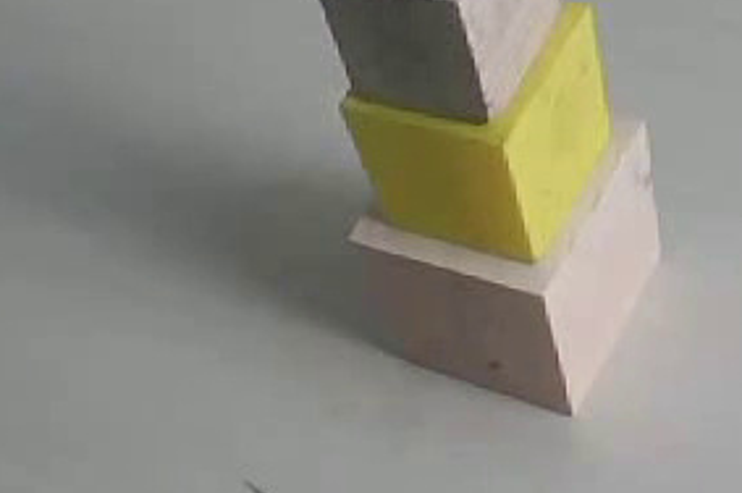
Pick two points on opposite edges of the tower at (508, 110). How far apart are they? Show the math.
Physical size ≈ 8.4 cm
Opposite edges: (353, 137), (604, 94)
Apparent size = √((604 - 353)² + (137 - 94)²) = 255 px
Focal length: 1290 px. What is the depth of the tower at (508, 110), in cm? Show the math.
Distance from the camera = focal length · physical size / apparent size = 1290 · 8.4 / 255 = 42.5 cm
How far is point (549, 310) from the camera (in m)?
0.434
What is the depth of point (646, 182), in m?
0.472
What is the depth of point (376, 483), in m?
0.497
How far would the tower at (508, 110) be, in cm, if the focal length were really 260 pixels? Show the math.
Distance from the camera = focal length · physical size / apparent size = 260 · 8.4 / 255 = 8.6 cm
